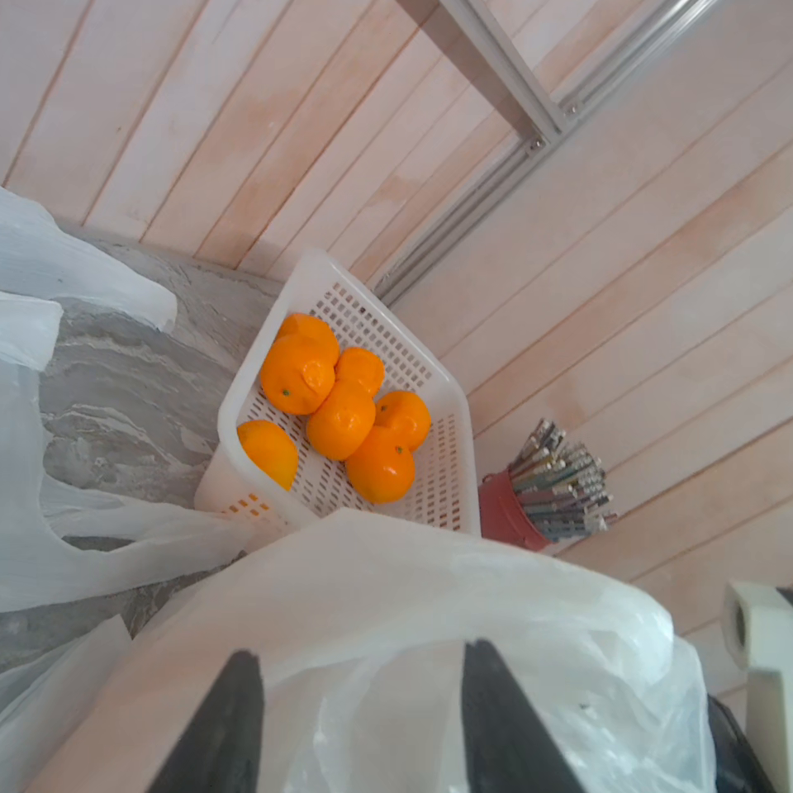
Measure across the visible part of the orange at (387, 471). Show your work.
Real span ≈ 6.6 cm
Edge pixels: (358, 448), (409, 488)
Span in pixels = sqrt((409 - 358)^2 + (488 - 448)^2) = 65 px
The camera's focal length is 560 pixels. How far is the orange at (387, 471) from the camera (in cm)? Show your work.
Distance from the camera = focal length * real span / span in pixels = 560 * 6.6 / 65 = 56.9 cm
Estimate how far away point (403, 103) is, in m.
0.637
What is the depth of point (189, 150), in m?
0.554
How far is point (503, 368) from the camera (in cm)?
79.4
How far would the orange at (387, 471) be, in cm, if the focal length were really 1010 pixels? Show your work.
Distance from the camera = focal length * real span / span in pixels = 1010 * 6.6 / 65 = 102.6 cm
